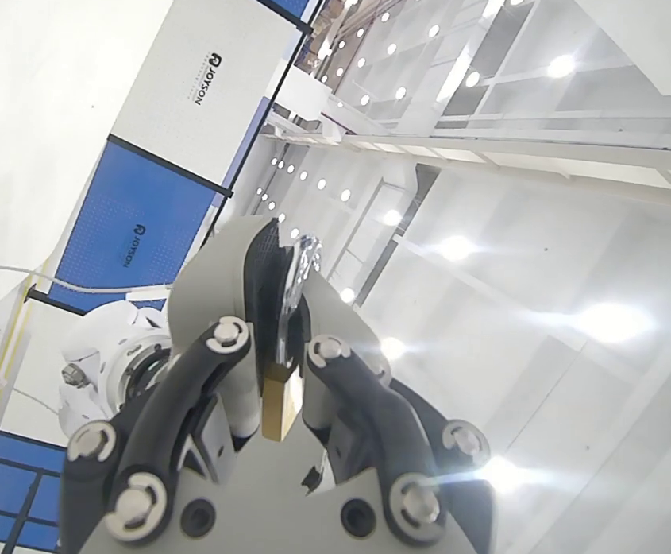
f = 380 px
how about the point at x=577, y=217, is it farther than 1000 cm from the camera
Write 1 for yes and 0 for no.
0
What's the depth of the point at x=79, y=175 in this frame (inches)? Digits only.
20.1
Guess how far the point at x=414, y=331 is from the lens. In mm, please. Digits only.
8466
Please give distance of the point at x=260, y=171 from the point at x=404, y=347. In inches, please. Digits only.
278.7
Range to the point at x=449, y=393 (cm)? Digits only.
754.4
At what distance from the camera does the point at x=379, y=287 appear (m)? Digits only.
9.513
